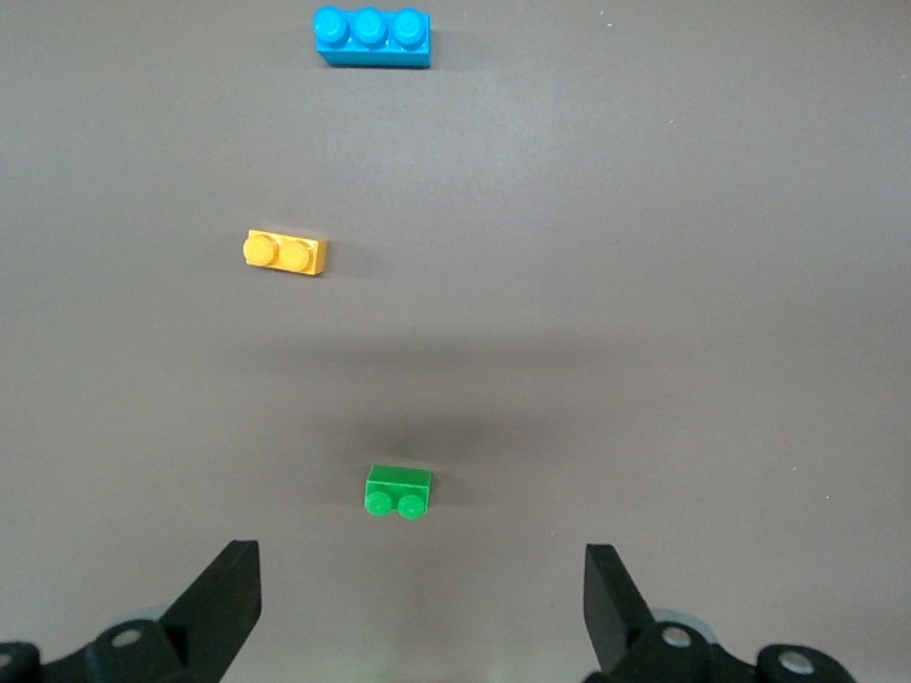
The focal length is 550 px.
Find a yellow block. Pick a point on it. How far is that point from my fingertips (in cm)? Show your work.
Where the fingertips would meet: pixel (425, 556), depth ~ 16.4 cm
Yellow block: pixel (266, 249), depth ~ 48.7 cm
Ahead = object depth - fingertip depth = 48.7 - 16.4 = 32.3 cm
Right of the fingertips ~ -16.1 cm
Down from the fingertips ~ -14.9 cm
Distance = sqrt(ahead**2 + right**2 + down**2) = sqrt(32.3**2 + (-16.1)**2 + (-14.9)**2) = 39.0 cm
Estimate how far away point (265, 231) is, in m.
0.528
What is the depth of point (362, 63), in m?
0.487
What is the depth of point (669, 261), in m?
0.537
